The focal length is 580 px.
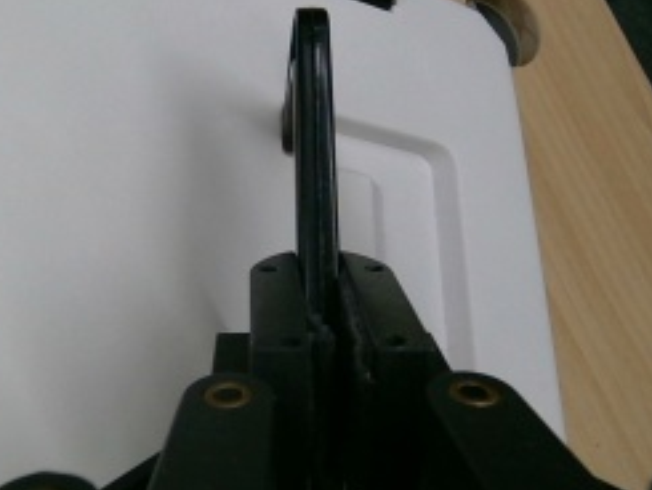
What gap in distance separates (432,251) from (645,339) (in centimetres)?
15.0

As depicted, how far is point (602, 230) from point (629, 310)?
4.4cm

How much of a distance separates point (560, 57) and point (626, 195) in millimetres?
86

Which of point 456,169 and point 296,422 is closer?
point 296,422

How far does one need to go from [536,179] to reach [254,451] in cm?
28.3

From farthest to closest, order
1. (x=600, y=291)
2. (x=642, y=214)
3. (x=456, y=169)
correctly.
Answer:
(x=642, y=214)
(x=600, y=291)
(x=456, y=169)

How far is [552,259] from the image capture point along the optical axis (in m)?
0.305

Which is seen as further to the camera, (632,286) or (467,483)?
(632,286)

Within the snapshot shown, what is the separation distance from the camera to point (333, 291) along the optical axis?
0.352ft

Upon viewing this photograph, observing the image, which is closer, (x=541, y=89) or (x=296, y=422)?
(x=296, y=422)

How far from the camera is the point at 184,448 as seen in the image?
59 mm

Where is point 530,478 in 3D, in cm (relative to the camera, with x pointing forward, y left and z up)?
(5.8, -2.0, -2.3)

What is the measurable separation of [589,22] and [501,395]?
347 mm

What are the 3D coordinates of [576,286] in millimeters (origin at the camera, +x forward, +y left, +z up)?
(308, -126, -21)

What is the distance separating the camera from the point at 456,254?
9.75 inches

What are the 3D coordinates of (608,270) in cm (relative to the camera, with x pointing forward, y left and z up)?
(32.0, -14.7, -1.4)

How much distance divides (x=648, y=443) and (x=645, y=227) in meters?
0.115

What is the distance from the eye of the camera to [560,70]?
1.109 ft

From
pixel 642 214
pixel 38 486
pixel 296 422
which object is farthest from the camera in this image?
pixel 642 214

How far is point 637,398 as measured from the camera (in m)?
0.309

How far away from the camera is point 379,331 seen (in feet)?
0.268

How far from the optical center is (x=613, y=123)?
1.134 feet

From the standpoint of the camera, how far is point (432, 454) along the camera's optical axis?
2.77 inches
